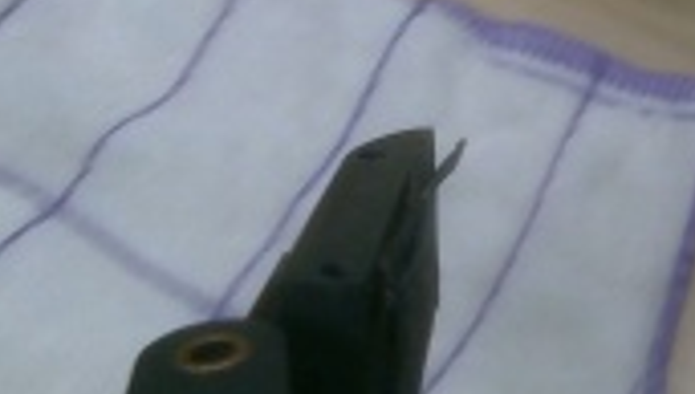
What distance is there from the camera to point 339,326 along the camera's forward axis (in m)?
0.072

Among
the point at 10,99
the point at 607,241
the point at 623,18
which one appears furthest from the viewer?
the point at 10,99

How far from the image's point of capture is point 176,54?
8.54 inches

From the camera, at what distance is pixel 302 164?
19.6cm

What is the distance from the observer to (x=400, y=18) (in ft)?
0.683

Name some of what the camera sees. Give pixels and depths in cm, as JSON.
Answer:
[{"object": "cloth", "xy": [38, 140], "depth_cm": 21.4}]

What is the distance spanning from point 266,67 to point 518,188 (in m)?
0.067

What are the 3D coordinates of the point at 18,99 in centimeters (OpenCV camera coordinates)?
(-7.3, -2.3, 22.1)

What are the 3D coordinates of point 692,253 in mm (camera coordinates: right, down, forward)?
(68, 12, 165)

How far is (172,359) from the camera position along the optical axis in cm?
7.1

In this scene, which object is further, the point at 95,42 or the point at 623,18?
the point at 95,42

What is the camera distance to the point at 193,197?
198 mm

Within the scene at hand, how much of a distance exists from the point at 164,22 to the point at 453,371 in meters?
0.112

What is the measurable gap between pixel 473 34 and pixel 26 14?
0.363 ft

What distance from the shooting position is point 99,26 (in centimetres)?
22.7

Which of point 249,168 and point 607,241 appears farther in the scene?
point 249,168

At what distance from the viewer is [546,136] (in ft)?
0.607
